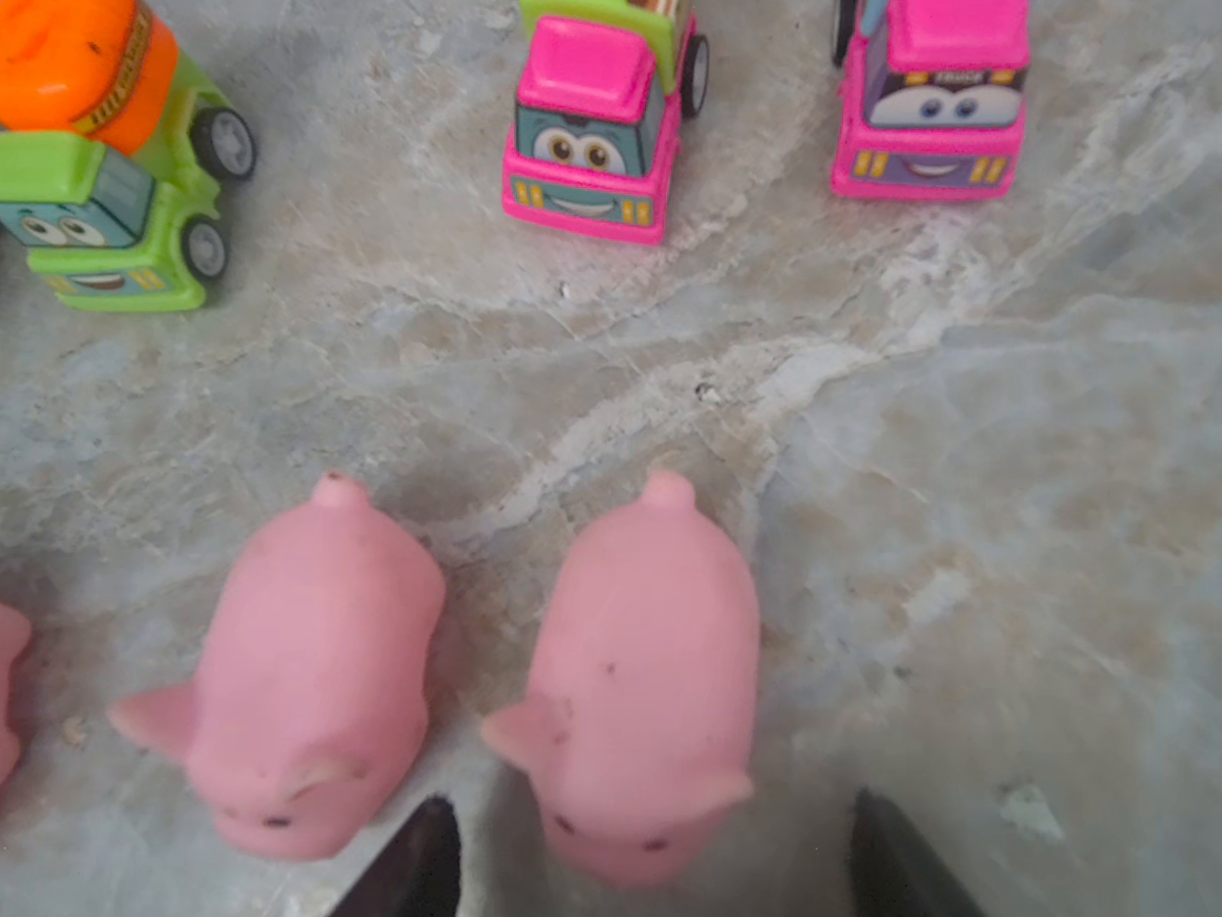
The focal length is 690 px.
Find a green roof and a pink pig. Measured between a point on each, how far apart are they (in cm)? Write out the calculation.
Green roof: at (42, 163), depth: about 11.3 cm
Pink pig: at (293, 725), depth: about 8.9 cm
Difference across the image: about 9.5 cm
Depth difference = 11.3 - 8.9 = 2.4 cm
Total distance = sqrt(difference across the image^2 + depth difference^2) = sqrt(9.5^2 + 2.4^2) = 9.8 cm
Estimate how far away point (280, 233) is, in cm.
14.0
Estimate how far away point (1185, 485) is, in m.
0.10
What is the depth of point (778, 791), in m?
0.10
